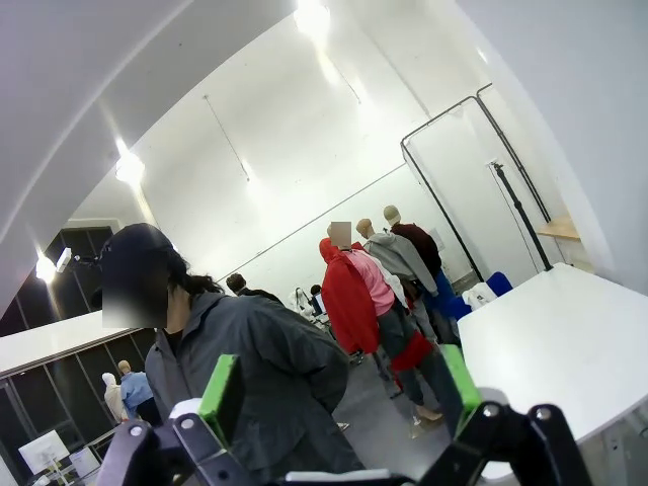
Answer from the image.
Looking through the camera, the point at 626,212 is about 0.97 m away.
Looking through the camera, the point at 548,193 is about 3.23 m away.
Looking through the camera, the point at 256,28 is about 1.54 m away.
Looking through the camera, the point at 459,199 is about 3.44 m away.
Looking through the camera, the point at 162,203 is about 6.96 m away.
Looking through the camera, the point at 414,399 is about 2.48 m away.
